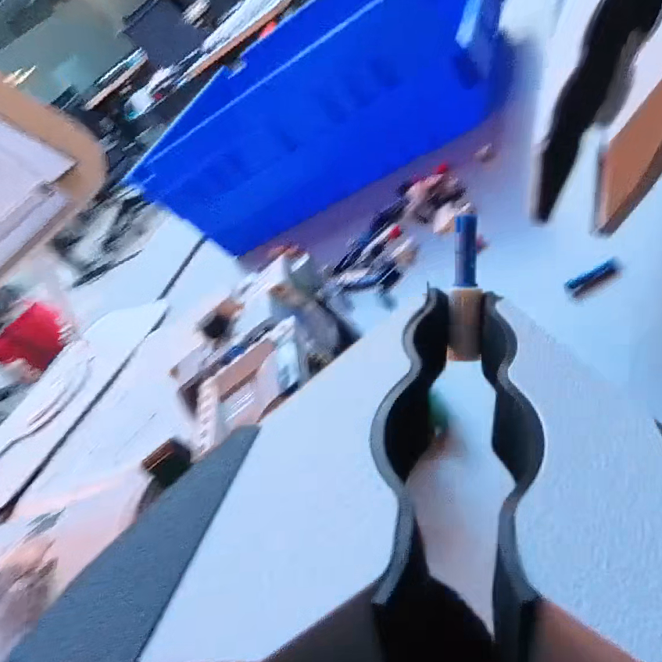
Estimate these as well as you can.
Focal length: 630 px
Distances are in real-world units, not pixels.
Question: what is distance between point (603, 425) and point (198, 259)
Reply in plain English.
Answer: Estimated: 61.7 centimetres.

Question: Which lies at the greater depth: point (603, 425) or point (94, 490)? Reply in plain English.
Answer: Point (94, 490) lies farther out.

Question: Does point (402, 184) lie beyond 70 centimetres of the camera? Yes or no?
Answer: no

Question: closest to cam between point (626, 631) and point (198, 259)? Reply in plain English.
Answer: The closer one is point (626, 631).

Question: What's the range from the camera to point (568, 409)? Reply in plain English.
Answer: Roughly 9.4 centimetres.

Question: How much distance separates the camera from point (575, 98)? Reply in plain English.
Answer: Point (575, 98) sits about 20.2 centimetres away.

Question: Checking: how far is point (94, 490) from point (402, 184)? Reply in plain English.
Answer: The distance is about 26.9 centimetres.

